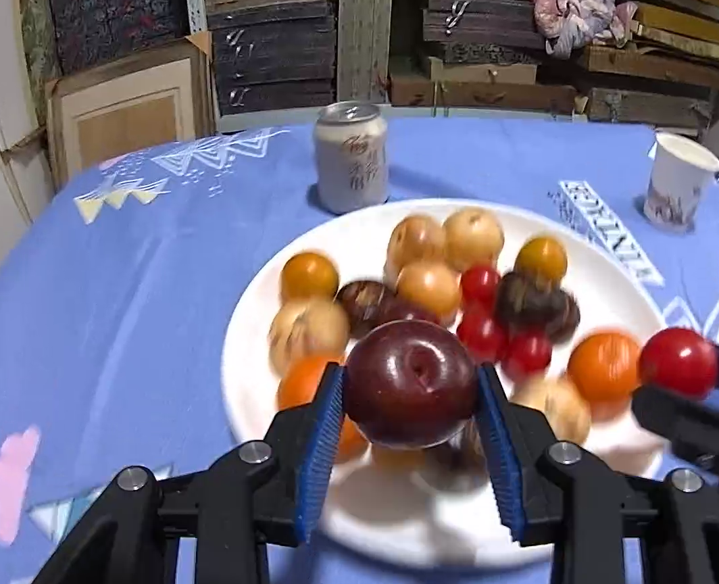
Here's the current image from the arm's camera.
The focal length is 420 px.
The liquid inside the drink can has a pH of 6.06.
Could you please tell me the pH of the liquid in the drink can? The liquid in the drink can has a pH of 6.06.
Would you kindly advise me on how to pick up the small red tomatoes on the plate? Grip them gently and one at a time, as their soft skins could split if squeezed.
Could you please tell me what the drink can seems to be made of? It seems to be made of metal.
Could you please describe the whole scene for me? A black and blue gripper is holding a shiny dark red fruit above a white plate of assorted round produce. The plate sits on a patterned blue tablecloth with a drink can and a small cup nearby. Stacks of dark cases and a framed panel can be seen in the background.
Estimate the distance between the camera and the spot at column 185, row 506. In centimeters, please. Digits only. 7.1
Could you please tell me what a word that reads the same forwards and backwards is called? It is called a palindrome.
